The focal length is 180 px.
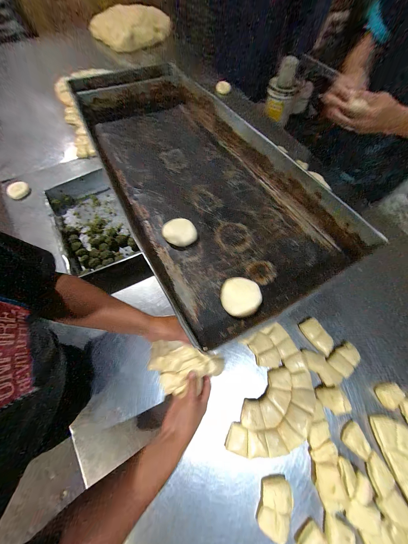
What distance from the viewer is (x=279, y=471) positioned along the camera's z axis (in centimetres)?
40.2

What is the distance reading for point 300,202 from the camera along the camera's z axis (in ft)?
1.314

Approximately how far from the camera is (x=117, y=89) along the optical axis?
545 mm

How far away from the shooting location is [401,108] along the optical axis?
1.441ft

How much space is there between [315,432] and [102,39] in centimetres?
234.9

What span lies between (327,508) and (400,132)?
3.121 feet

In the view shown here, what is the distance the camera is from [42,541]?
0.236 meters

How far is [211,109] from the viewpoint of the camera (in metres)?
0.539

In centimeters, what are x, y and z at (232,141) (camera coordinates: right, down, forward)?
(8.3, -38.0, 51.2)

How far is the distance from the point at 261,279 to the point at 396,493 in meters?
0.564

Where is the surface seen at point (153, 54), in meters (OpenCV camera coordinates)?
(-0.314, -1.352, 1.096)

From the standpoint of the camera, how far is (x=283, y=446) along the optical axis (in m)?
0.403

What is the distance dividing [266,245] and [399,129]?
1.790 feet

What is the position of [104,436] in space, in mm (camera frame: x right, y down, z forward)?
(-236, 391, 418)

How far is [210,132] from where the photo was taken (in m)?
0.529

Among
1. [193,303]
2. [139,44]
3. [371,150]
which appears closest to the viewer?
[193,303]

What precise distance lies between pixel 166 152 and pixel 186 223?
295 millimetres

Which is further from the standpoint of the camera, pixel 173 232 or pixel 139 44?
pixel 139 44

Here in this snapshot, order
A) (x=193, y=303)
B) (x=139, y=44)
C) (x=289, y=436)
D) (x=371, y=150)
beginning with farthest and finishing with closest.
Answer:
(x=139, y=44), (x=371, y=150), (x=289, y=436), (x=193, y=303)

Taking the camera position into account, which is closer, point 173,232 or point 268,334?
point 173,232

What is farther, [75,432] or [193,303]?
[75,432]

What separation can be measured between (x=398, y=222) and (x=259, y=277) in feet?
8.059

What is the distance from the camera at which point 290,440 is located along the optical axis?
39.9 cm
